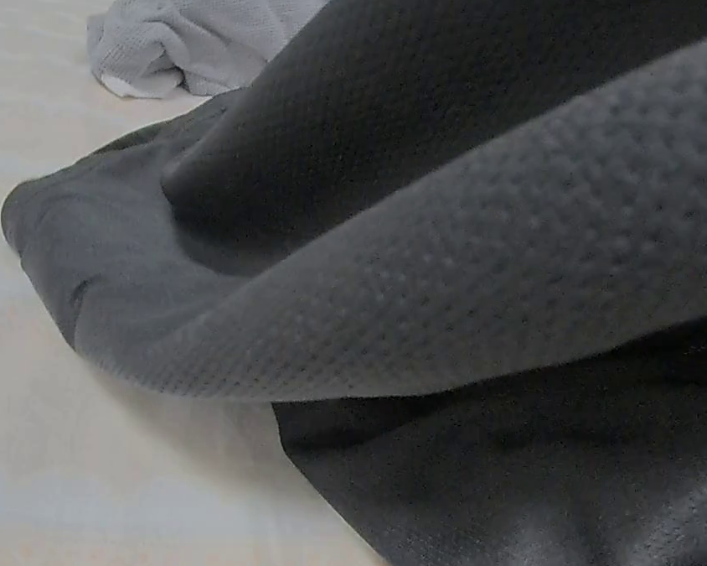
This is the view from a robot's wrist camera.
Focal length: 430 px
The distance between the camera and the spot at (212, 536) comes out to 4.0 inches.
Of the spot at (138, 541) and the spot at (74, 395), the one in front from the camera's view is the spot at (138, 541).
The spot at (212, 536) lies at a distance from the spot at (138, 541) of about 0.7 inches.
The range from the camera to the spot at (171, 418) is 5.0 inches.
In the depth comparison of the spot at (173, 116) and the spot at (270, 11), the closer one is the spot at (173, 116).
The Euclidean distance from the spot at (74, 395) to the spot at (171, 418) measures 1.2 inches.
